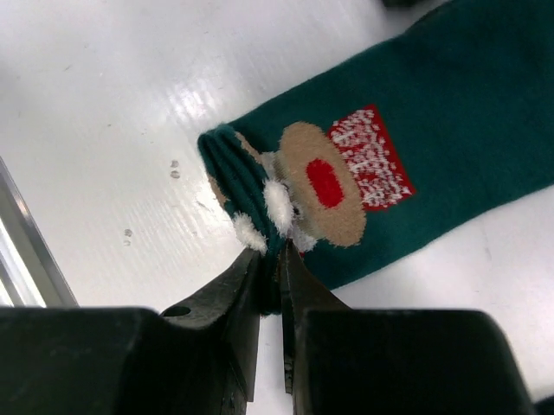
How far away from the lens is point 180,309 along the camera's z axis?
75mm

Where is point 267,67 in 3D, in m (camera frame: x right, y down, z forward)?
(-0.008, -0.063, 0.155)

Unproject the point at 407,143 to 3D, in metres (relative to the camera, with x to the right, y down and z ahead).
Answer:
(0.049, -0.025, 0.135)

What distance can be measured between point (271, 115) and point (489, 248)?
10.8cm

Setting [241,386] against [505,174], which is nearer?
[241,386]

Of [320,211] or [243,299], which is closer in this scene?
[243,299]

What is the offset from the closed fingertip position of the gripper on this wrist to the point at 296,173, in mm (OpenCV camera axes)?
(10, -32, -7)

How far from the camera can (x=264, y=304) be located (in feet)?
0.377

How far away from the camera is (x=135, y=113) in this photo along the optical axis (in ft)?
0.550

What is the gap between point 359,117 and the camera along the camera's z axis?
137 millimetres

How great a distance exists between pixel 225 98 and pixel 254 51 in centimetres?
2.5

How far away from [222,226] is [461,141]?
109 millimetres

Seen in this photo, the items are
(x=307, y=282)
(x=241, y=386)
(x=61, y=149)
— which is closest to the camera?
(x=241, y=386)

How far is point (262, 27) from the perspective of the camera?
15.4 cm

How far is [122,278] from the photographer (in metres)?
0.173

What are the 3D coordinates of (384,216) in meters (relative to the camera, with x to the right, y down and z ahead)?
(0.041, 0.004, 0.138)

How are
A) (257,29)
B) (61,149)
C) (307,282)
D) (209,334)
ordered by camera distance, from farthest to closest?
(61,149)
(257,29)
(307,282)
(209,334)

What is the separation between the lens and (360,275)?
14.4 centimetres

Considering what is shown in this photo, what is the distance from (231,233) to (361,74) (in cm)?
9.0

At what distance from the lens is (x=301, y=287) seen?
0.092 metres

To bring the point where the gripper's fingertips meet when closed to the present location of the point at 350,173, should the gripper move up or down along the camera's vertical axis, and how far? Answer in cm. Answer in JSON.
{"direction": "up", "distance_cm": 3.2}

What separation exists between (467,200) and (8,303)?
0.774 ft

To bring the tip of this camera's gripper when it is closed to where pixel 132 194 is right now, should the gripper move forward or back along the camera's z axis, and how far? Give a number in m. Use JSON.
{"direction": "forward", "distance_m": 0.021}

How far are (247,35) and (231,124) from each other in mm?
44

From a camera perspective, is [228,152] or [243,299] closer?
[243,299]

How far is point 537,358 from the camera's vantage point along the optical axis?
141 mm

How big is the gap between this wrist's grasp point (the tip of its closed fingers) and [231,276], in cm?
4.9
